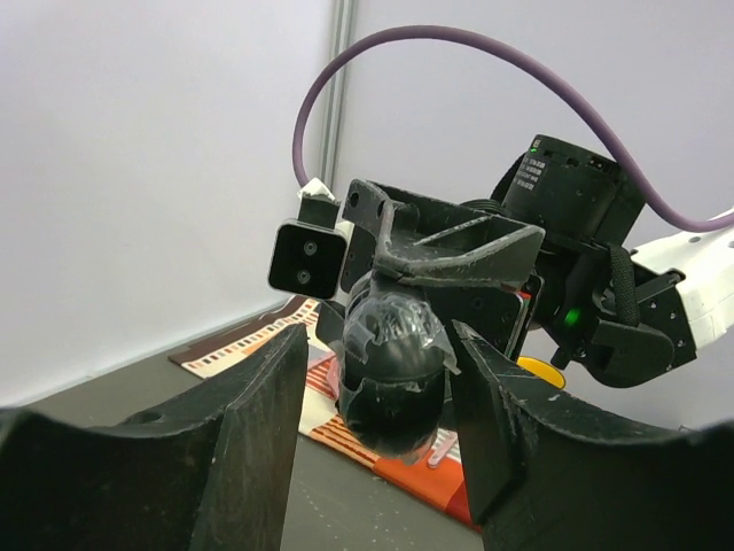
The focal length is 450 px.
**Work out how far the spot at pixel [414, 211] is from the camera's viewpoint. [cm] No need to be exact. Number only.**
21

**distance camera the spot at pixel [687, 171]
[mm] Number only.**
631

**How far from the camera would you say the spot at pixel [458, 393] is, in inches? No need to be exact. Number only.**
5

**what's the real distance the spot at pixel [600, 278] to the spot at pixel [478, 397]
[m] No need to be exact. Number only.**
0.20

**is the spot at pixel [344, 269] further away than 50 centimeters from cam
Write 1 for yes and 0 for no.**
0

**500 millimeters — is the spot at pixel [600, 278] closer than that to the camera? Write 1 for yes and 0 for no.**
1

